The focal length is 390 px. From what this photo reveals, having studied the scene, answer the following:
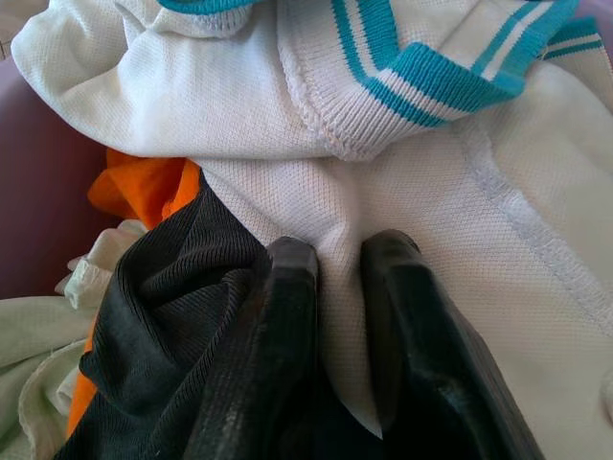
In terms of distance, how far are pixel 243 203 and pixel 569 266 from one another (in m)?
0.082

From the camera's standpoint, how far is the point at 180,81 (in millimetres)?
101

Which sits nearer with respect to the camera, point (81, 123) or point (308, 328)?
point (308, 328)

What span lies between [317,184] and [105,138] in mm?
66

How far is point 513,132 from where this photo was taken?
3.97 inches

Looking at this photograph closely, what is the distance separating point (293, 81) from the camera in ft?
0.279

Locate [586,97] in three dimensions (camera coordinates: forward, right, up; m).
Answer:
(0.110, 0.079, 0.036)

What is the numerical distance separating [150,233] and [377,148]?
0.217 feet

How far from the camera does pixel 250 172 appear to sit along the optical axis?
0.323 feet

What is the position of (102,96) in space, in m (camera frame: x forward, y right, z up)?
(0.112, -0.059, 0.037)

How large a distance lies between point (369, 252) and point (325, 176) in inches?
0.80

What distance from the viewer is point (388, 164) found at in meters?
0.100

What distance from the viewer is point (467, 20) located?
3.47 inches

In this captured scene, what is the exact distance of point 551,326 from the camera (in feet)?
0.310

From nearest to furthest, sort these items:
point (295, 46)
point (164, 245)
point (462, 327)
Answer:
point (462, 327) → point (295, 46) → point (164, 245)

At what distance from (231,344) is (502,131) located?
8.5cm

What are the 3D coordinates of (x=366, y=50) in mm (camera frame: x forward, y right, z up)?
(81, 12, 36)

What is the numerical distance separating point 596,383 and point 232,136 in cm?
10.6

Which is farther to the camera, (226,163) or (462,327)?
(226,163)

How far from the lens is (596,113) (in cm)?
11.0

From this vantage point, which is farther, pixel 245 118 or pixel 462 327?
pixel 245 118

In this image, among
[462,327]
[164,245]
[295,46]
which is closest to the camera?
[462,327]

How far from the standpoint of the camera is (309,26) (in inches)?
3.35
